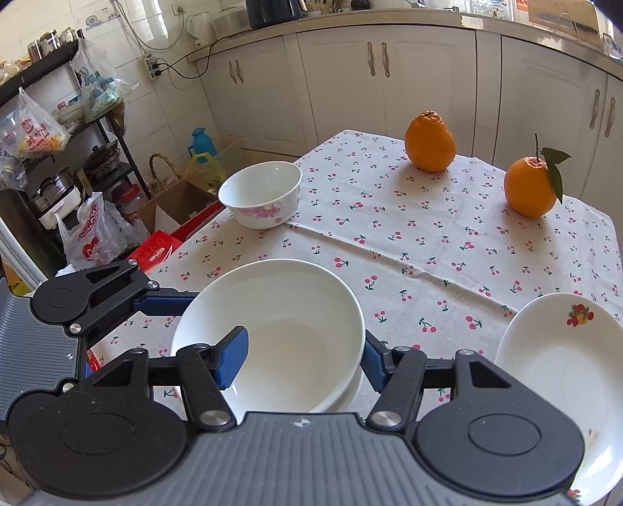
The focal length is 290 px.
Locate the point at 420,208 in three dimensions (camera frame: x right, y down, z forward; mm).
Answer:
(154, -78, 353)

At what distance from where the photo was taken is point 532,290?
237mm

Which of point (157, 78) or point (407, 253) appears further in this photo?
point (157, 78)

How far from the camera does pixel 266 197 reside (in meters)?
0.404

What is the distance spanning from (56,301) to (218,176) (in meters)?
1.291

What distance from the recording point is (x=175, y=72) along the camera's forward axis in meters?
1.362

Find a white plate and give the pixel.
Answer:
[352, 393]

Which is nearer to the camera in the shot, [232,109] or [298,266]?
[298,266]

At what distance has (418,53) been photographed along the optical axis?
0.749 m

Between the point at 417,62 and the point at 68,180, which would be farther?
the point at 68,180

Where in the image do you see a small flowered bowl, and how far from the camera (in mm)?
(261, 194), 403 mm

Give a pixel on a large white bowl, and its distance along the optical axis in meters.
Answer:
(273, 296), 0.175 meters

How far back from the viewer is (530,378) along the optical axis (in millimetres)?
181

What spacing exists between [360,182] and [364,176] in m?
0.022

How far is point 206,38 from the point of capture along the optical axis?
4.196 feet

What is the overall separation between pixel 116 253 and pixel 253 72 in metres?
1.119

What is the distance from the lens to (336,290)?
15.4 cm

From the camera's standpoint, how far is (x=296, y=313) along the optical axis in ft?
0.565

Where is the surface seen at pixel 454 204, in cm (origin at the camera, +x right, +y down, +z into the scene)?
(20.4, -8.4, 34.5)

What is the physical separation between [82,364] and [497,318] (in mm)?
320
